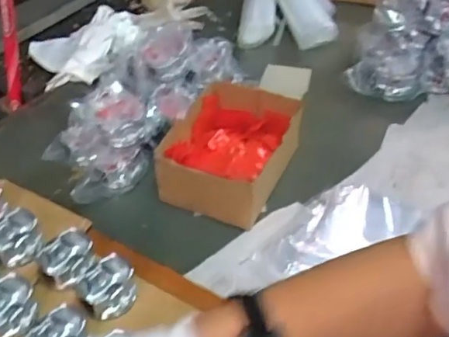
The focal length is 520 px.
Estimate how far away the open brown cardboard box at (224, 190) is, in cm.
77.1
